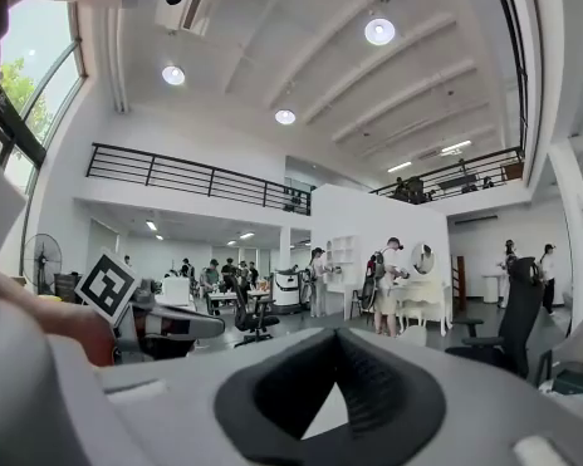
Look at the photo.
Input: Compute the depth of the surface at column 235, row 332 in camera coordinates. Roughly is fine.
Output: Close to 325 centimetres.
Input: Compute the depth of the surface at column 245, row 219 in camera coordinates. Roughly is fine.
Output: Close to 521 centimetres.
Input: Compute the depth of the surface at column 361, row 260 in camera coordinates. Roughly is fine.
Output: Close to 409 centimetres.
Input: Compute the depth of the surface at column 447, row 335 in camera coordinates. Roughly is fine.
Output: Close to 203 centimetres.
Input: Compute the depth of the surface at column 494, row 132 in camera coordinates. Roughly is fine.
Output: Close to 393 centimetres.
